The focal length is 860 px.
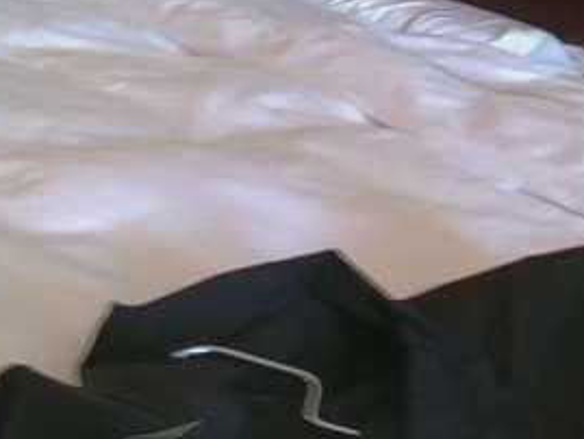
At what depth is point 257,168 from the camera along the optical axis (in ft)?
2.256

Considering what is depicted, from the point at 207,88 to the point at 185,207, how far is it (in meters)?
0.309

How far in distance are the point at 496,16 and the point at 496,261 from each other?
1.292 meters

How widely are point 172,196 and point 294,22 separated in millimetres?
594

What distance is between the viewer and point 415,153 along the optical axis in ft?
2.718

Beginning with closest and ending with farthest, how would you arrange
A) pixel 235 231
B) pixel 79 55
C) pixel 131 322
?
pixel 131 322 < pixel 235 231 < pixel 79 55

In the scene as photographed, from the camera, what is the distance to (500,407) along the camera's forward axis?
0.409 m

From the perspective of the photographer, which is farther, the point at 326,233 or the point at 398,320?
the point at 326,233

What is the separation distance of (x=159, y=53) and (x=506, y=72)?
17.73 inches

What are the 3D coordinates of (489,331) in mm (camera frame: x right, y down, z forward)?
(107, 60, 455)

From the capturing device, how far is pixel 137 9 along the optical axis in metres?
1.214

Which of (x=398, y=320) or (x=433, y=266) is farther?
(x=433, y=266)

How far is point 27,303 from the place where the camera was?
1.406 feet

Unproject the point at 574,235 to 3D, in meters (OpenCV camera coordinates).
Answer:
(0.255, 0.015, 0.756)

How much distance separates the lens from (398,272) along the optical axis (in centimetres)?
58.2

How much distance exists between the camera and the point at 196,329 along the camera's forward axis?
1.395 feet

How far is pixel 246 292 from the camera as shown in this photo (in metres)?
0.444

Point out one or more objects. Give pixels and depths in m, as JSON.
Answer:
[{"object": "crumpled black fabric", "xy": [574, 340], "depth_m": 0.451}]
